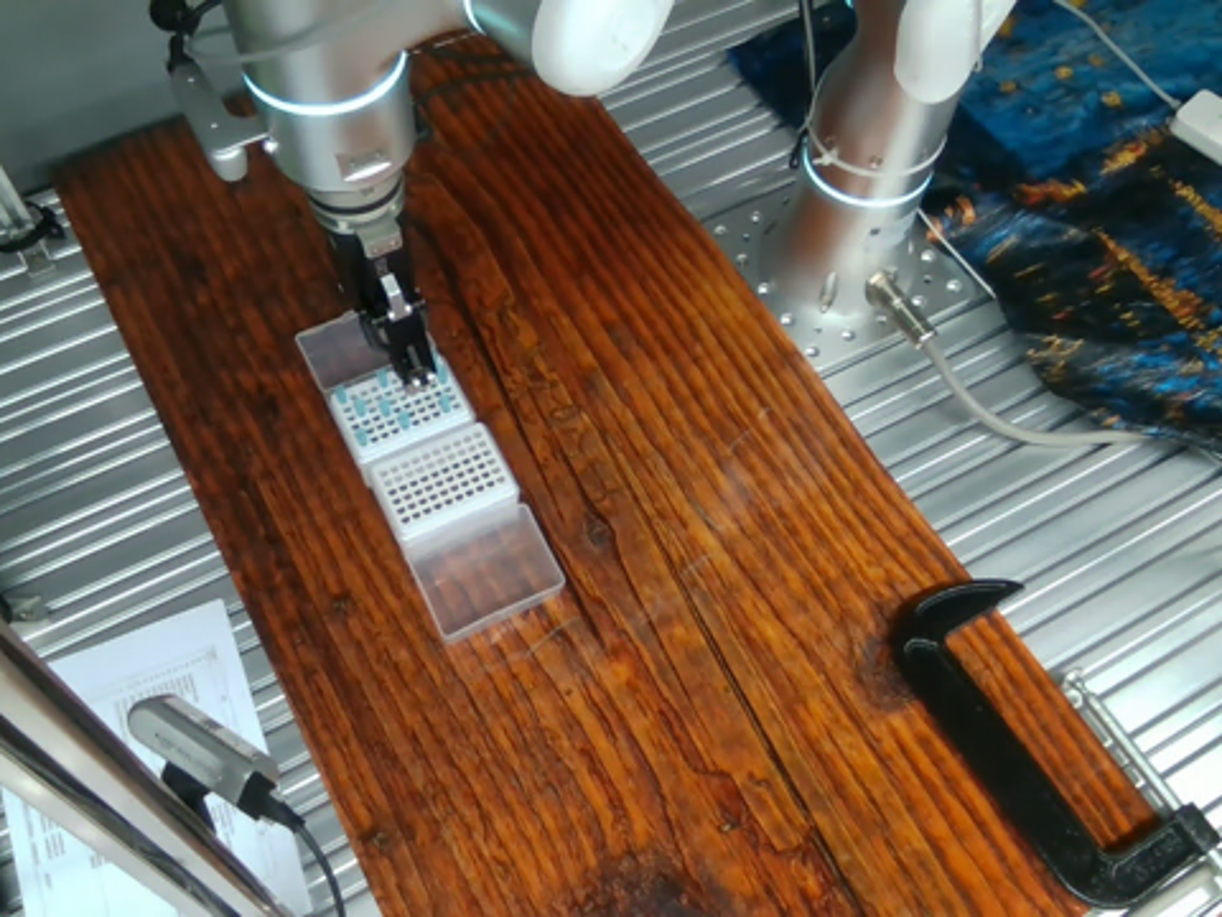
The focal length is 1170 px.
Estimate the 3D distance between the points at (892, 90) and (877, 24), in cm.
6.3
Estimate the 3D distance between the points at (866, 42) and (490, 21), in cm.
42.7
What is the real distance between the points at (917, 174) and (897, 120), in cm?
8.4
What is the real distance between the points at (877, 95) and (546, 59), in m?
0.446
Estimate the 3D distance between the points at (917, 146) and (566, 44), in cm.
50.8
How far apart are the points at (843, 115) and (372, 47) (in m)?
0.503
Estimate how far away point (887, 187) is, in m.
1.088
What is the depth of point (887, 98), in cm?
99.9
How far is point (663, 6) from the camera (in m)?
0.677
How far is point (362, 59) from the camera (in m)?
0.690
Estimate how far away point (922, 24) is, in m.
0.910
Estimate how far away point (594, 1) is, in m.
0.636
